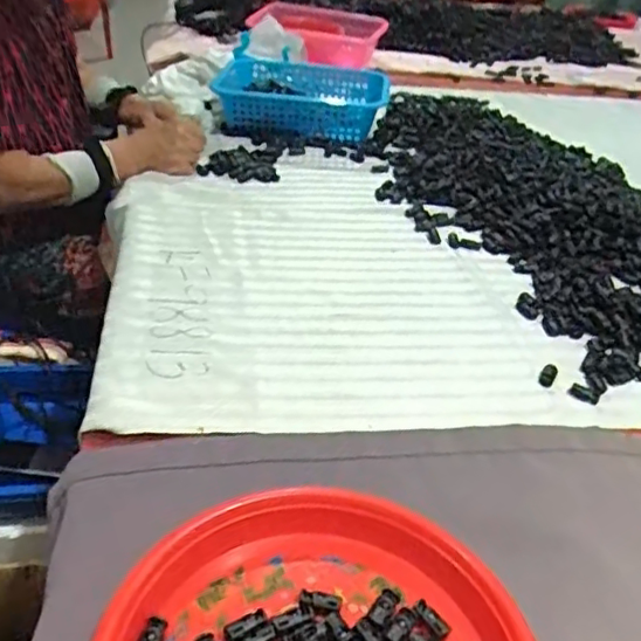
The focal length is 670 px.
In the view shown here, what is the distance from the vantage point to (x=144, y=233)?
841 mm

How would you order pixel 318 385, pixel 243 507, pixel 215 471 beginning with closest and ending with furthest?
1. pixel 243 507
2. pixel 215 471
3. pixel 318 385

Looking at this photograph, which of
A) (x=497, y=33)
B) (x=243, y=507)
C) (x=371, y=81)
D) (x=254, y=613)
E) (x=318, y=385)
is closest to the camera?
(x=254, y=613)

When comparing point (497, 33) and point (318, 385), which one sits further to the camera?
point (497, 33)

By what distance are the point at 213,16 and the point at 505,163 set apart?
1.000 meters

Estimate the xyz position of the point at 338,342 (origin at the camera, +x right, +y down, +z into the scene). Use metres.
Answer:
(0.019, 0.022, 0.698)

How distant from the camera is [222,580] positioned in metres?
0.446

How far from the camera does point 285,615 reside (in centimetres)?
42.4

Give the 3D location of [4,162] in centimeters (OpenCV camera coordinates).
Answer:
(-40.2, -20.2, 85.5)

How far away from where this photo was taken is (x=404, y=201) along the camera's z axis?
0.968 meters

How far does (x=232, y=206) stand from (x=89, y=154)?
206 mm

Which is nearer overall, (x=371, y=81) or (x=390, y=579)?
(x=390, y=579)

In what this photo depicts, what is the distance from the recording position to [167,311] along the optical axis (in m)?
0.698

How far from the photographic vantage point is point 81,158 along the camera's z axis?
92.8cm

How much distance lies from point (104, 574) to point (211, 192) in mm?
613

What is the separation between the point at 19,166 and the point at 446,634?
2.472 feet

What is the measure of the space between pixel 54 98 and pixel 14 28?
0.734 ft

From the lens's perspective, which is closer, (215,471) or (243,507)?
(243,507)

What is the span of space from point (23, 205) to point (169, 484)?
60.0 cm

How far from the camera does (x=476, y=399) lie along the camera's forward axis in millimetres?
639

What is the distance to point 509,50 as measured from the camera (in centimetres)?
188.4

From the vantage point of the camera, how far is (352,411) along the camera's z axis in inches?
23.72

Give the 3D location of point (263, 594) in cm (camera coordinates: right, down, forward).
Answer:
(-3.8, 18.1, 44.5)
